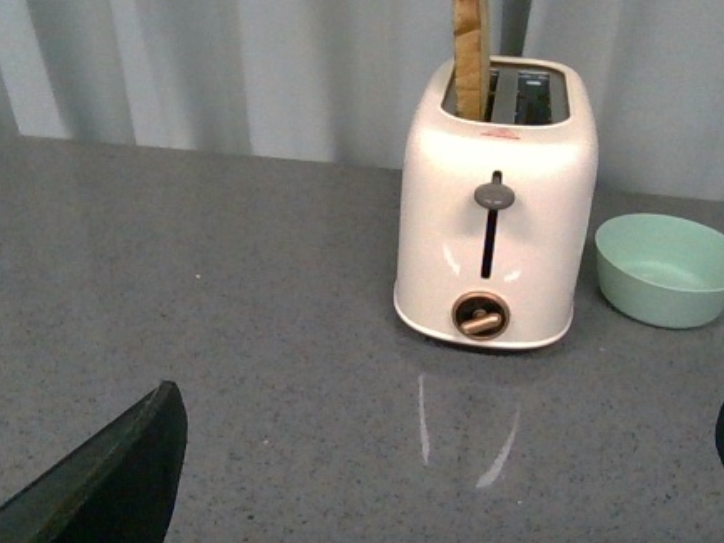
<question>Distance of the pleated pale curtain at pixel x=188, y=9 from the lens? Roughly is fine.</question>
<answer>approx. 72 cm</answer>
<question>Along the viewing direction, how far away is the spot at pixel x=324, y=10? Roughly is fine.</question>
<answer>approx. 69 cm</answer>
<question>How far back from the lens is the spot at pixel x=143, y=118? Roughly is fine.</question>
<answer>approx. 79 cm</answer>
